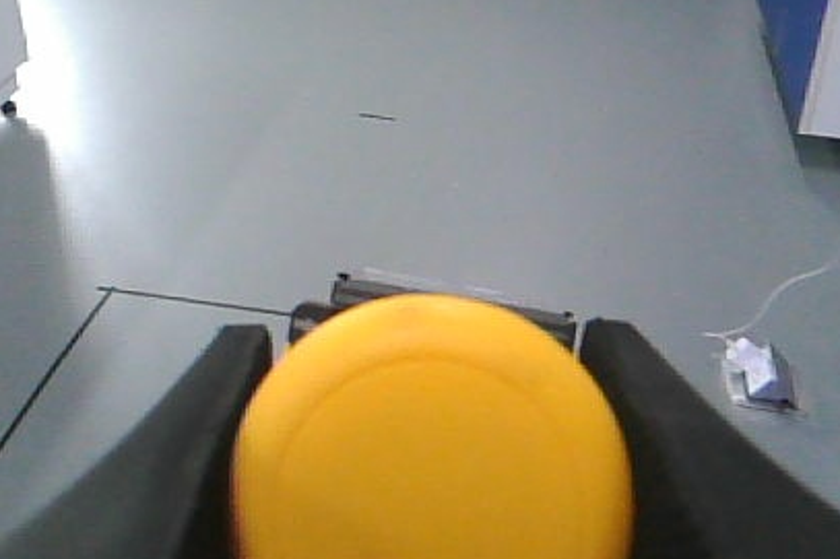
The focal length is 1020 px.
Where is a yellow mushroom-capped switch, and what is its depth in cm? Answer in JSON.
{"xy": [432, 475], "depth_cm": 9.0}
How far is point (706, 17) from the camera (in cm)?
297.7
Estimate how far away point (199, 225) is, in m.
1.98
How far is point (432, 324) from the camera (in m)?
0.10
